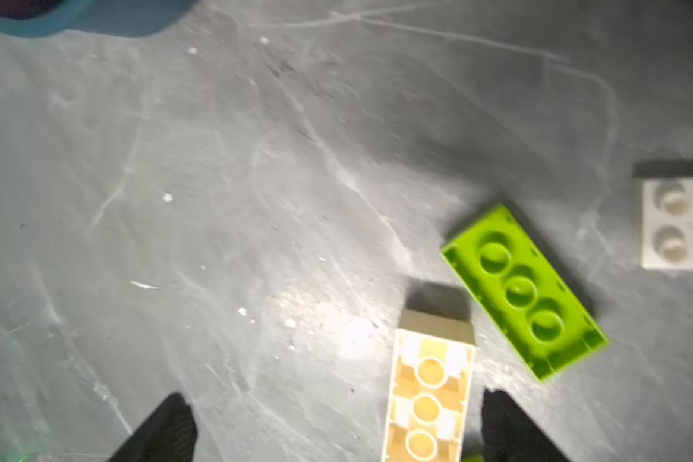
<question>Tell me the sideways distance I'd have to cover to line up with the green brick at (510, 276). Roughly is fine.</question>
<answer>0.07 m right</answer>
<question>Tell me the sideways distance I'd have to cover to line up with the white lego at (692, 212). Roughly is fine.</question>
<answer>0.13 m right</answer>
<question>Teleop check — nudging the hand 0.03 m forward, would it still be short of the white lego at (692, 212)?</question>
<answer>Yes</answer>
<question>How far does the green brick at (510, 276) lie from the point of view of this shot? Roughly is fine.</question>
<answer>0.16 m</answer>
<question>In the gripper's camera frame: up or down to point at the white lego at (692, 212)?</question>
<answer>Up</answer>
